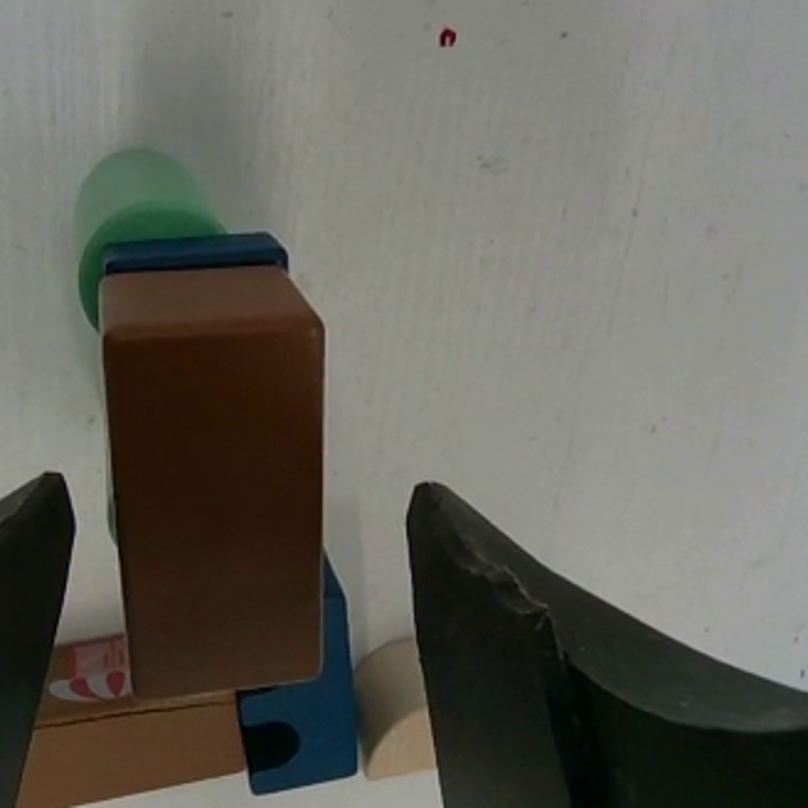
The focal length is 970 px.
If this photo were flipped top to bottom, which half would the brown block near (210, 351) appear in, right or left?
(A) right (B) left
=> (B) left
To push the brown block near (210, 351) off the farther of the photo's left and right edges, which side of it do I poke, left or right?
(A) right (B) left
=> (B) left
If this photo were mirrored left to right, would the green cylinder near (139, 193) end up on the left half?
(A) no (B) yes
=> (A) no
